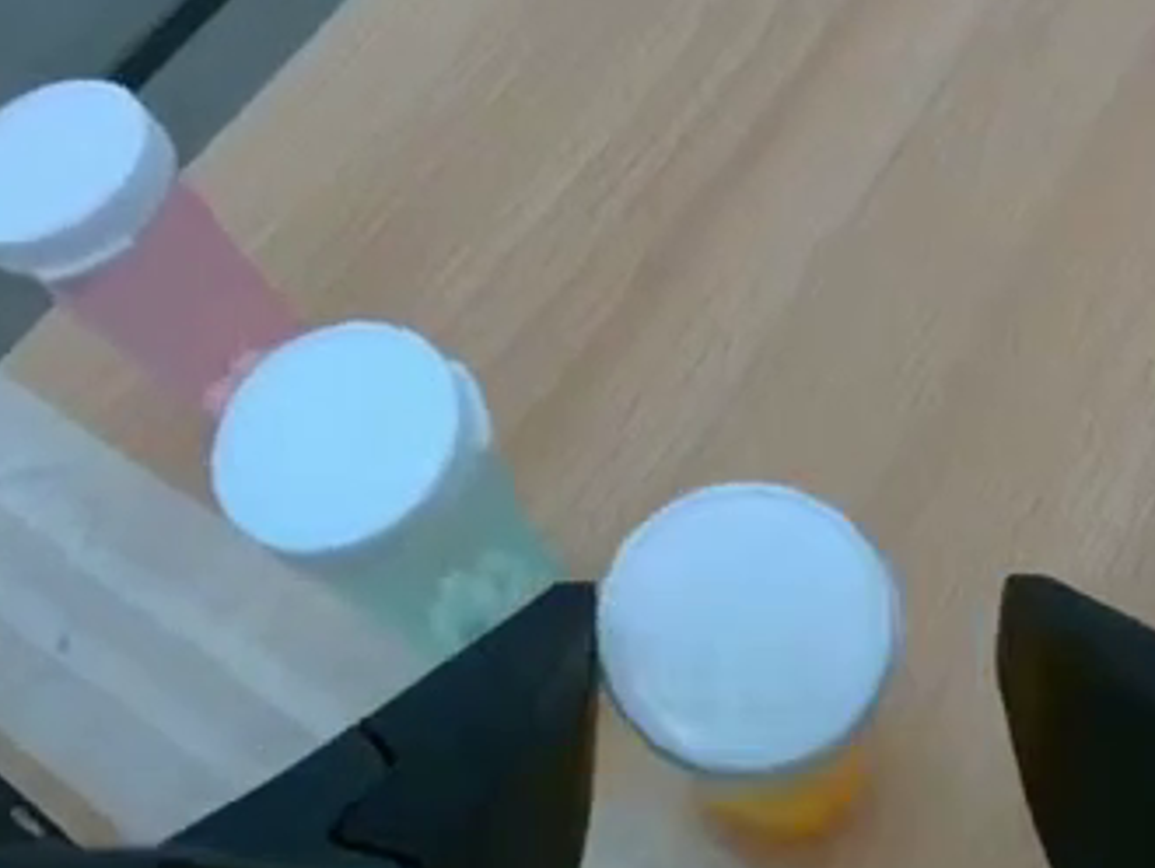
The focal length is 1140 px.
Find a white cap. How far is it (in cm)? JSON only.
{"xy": [701, 628], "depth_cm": 9.6}
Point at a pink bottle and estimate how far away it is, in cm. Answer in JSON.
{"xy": [71, 201], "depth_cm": 13.6}
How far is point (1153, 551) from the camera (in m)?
0.16
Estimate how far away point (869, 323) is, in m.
0.18
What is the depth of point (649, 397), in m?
0.18
